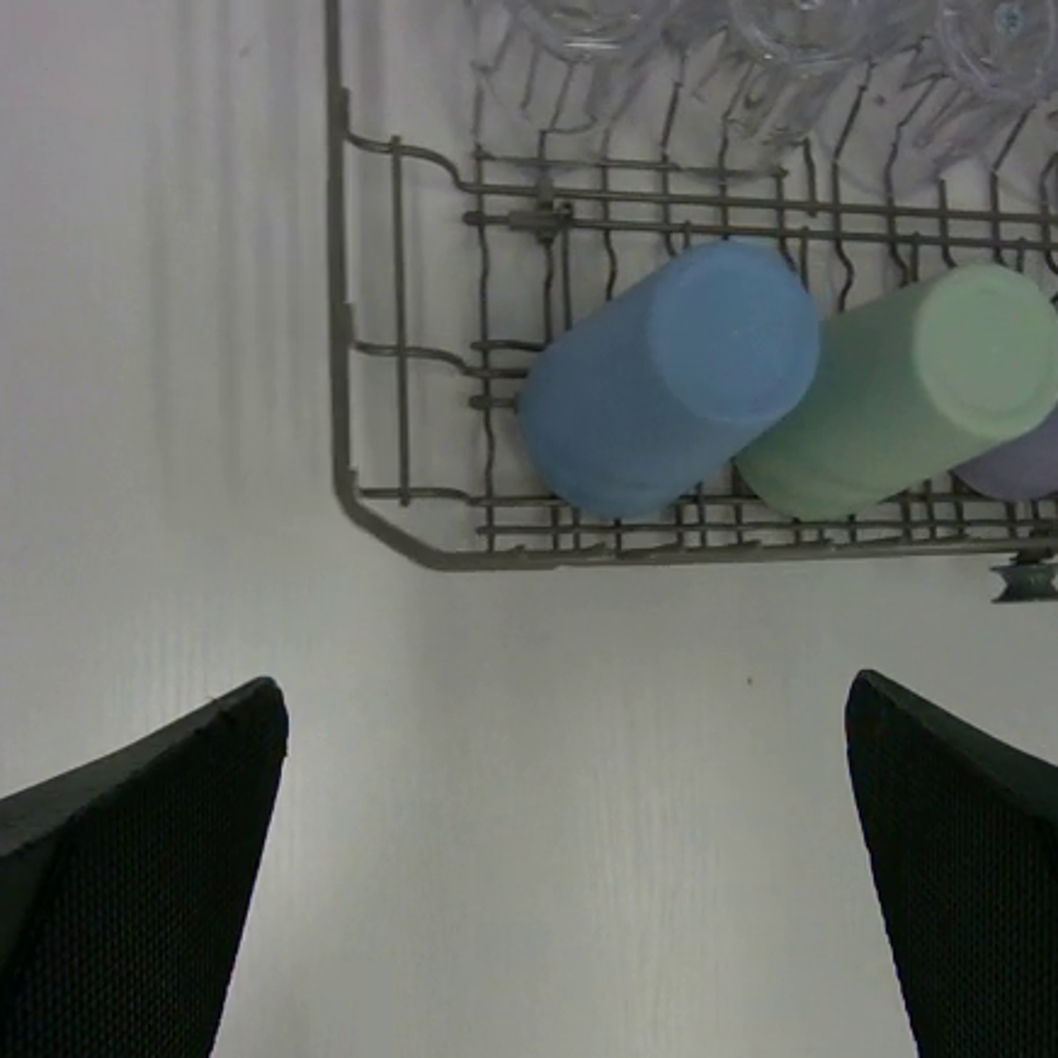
The green cup at <937, 372>, as compared with the blue cup at <695, 360>, is found further to the right in the image.
The green cup at <937, 372>, when compared with the dish rack at <556, 231> in the photo, sits on the right.
the dish rack at <556, 231> is the destination; in depth from the camera, the blue cup at <695, 360> goes farther
